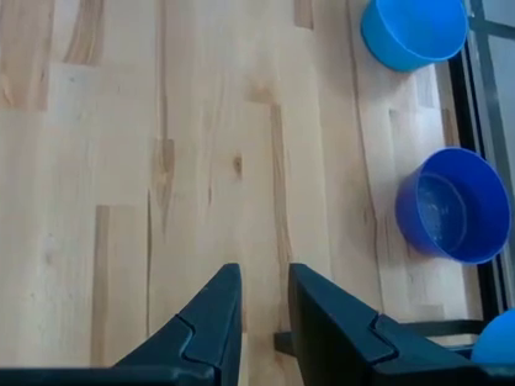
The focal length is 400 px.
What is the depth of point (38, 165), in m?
0.333
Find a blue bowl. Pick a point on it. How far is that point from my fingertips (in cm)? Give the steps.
Where the fingertips would meet: at (273, 286), depth ≈ 10.9 cm
Blue bowl: at (414, 27), depth ≈ 47.5 cm
Forward = object depth - fingertip depth = 47.5 - 10.9 = 36.6 cm
Right of the fingertips ≈ 20.4 cm
Down from the fingertips ≈ -24.5 cm
Straight-line distance = sqrt(forward^2 + right^2 + down^2) = sqrt(36.6^2 + 20.4^2 + (-24.5)^2) = 48.5 cm
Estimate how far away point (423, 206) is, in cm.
43.6
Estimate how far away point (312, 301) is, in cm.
8.4
